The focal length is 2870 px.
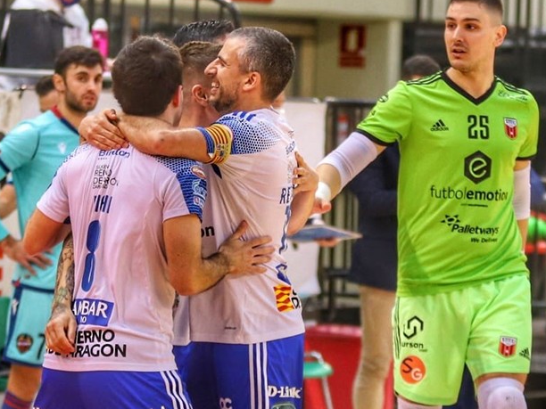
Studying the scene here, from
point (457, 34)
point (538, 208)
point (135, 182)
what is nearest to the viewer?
point (135, 182)

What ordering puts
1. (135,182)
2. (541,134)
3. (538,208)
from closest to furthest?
(135,182) → (538,208) → (541,134)

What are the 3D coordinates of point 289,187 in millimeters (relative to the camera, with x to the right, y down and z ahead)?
(58, -59, 10008)

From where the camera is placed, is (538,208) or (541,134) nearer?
(538,208)

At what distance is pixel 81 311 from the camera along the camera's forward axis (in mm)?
9020

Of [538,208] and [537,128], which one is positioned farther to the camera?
[538,208]

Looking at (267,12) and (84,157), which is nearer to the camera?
(84,157)

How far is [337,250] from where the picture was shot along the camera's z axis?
2331cm

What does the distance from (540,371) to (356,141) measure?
27.9 feet

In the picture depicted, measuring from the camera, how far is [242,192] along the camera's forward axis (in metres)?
9.68

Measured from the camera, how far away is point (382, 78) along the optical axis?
33195mm

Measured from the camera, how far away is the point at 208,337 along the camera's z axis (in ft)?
32.4

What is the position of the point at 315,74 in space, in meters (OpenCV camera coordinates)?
(0.51, -1.58, 34.69)

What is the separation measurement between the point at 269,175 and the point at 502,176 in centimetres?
245

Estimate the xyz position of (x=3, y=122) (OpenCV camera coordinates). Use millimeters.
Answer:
(-1492, -454, 15845)

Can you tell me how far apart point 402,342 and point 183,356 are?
220cm

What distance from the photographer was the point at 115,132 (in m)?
9.08

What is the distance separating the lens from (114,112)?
9201 millimetres

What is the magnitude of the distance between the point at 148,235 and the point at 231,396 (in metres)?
1.00

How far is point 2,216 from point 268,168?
6180 mm

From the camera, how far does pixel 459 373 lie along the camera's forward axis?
1178 centimetres

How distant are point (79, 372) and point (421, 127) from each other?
11.4 ft

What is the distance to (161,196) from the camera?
8.94m
